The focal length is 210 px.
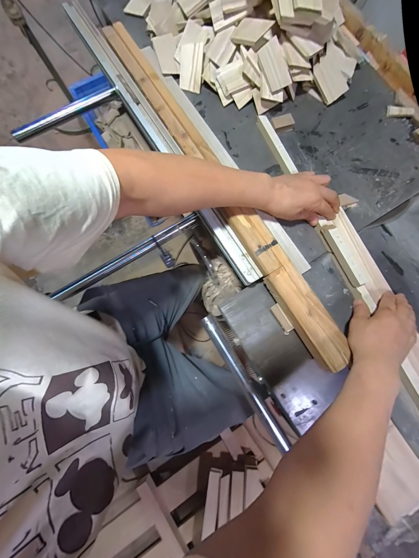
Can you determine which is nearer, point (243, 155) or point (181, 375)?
point (243, 155)

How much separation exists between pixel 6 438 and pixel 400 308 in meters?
0.553

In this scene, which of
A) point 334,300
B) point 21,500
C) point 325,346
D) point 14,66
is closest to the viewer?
point 21,500

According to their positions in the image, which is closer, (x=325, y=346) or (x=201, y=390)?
(x=325, y=346)

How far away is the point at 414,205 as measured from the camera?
45.0cm

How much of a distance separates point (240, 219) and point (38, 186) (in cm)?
29.8

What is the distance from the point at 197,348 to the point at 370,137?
1105 millimetres

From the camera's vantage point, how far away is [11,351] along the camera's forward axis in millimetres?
167

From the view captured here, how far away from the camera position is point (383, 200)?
45.1 cm

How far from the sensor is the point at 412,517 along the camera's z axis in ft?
1.189

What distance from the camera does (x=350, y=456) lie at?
0.233 m

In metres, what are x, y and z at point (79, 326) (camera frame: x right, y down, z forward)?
(-0.160, 0.059, 0.254)

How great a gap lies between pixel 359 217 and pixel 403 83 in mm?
376

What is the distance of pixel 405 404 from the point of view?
37.5 centimetres

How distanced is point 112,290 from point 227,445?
36.59 inches

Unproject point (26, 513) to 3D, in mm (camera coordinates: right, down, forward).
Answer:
(-137, 175, 154)

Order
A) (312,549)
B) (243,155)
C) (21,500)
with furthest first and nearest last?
(243,155)
(312,549)
(21,500)

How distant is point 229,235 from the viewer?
1.401ft

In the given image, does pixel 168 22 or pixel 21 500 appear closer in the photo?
pixel 21 500

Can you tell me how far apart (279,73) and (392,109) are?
28.9 cm

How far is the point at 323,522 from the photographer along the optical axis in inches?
7.74

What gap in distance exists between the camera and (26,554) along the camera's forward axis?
148mm

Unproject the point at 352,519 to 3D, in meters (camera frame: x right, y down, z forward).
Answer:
(0.137, 0.231, 0.198)
